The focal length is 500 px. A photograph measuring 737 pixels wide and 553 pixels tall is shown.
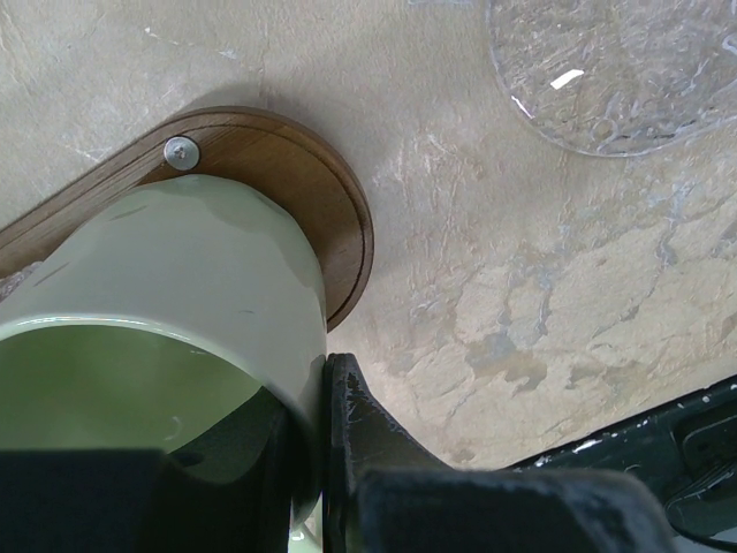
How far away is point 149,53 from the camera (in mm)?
172

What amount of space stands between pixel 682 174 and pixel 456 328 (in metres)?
0.116

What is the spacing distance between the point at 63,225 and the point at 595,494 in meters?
0.191

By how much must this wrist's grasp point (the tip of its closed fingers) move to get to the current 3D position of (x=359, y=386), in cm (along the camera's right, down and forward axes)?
(1.1, -0.1, -3.1)

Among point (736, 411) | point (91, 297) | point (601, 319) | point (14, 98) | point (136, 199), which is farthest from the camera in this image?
point (736, 411)

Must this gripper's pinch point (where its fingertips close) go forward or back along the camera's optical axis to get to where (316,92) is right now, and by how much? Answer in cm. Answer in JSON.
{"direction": "forward", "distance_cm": 3.6}

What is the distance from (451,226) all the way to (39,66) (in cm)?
16.8

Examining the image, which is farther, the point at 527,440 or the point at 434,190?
the point at 527,440

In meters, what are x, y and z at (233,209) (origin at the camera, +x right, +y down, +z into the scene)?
(-0.039, -0.020, 0.142)

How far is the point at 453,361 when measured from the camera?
0.252 meters

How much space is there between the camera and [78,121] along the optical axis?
0.181 m

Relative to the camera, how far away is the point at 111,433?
14.3cm

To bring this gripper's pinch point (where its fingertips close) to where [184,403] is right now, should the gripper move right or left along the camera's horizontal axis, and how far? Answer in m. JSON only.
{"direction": "left", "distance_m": 0.046}

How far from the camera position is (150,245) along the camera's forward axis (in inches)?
4.34

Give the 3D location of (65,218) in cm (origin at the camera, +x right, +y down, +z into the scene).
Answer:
(-10.9, -2.1, 17.2)

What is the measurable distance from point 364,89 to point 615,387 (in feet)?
0.673

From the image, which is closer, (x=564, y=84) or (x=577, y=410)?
(x=564, y=84)

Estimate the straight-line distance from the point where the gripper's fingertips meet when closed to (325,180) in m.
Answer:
0.065

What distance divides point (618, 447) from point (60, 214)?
0.305 meters

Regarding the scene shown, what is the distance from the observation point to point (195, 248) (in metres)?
0.115

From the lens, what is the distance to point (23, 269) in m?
0.180

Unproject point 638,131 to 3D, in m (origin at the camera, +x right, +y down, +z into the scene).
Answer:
(0.107, -0.057, 0.200)

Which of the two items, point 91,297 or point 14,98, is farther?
point 14,98

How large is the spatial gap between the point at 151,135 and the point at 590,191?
17.3cm

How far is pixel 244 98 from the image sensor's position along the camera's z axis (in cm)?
18.2

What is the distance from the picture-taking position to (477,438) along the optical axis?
0.283 meters

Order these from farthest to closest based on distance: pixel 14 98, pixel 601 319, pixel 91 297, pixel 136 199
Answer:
pixel 601 319 → pixel 14 98 → pixel 136 199 → pixel 91 297
